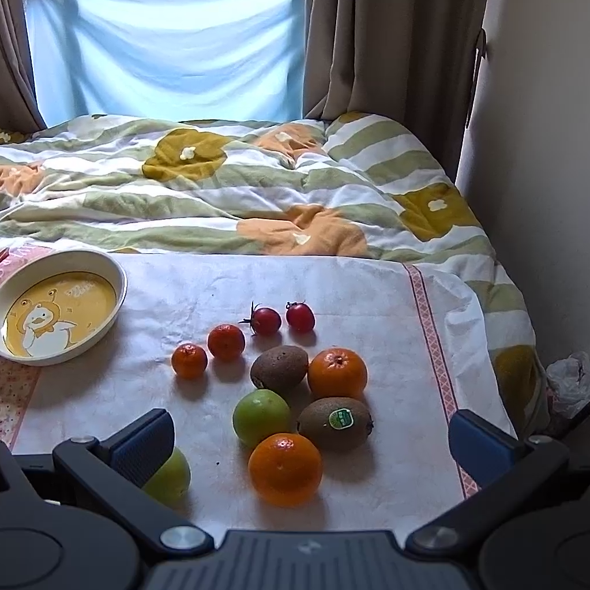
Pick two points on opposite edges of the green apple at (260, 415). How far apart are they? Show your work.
Real span: about 5.3 cm
Edge pixels: (233, 428), (286, 403)
Span in pixels = sqrt((286 - 233)^2 + (428 - 403)^2) = 59 px
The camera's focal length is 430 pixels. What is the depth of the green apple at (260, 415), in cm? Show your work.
Depth = focal length * real span / span in pixels = 430 * 5.3 / 59 = 38.6 cm
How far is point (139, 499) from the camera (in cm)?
6.8
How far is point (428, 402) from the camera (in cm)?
43.6
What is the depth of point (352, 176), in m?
1.065
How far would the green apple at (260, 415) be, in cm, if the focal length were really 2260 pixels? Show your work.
Depth = focal length * real span / span in pixels = 2260 * 5.3 / 59 = 203.0 cm
